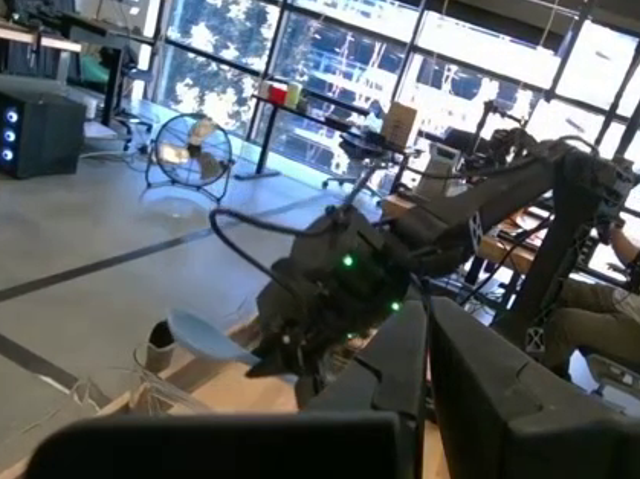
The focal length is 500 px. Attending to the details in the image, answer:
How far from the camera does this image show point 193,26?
4774 millimetres

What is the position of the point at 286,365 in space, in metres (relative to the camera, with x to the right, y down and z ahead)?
(-0.032, 0.128, 0.513)

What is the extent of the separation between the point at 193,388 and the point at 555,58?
12.824ft

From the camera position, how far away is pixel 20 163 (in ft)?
10.468

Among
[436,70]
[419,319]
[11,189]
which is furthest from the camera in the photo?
[436,70]

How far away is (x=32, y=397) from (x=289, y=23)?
370.2 cm

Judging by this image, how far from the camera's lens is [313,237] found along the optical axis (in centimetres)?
46.6

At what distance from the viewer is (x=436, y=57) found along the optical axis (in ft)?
13.032

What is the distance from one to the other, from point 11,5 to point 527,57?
3.586 meters

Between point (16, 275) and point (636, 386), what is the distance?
2.716m

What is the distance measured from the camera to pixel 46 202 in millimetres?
3049

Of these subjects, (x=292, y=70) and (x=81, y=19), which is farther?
(x=292, y=70)

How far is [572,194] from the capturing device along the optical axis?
0.570 m

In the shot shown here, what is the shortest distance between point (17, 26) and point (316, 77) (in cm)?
217.2

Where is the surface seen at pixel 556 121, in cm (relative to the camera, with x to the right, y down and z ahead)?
(186.5, -93.6, 368.0)

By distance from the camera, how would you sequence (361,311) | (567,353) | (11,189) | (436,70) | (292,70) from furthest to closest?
(292,70)
(436,70)
(11,189)
(567,353)
(361,311)

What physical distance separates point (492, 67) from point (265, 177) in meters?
2.278

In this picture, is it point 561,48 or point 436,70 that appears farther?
point 436,70

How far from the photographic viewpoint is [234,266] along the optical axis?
2.986 meters

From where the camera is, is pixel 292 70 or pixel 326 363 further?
pixel 292 70

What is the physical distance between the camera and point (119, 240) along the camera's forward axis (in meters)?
2.860

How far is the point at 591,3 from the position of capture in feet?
11.410

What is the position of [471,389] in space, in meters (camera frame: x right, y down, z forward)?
(0.022, 0.022, 0.070)
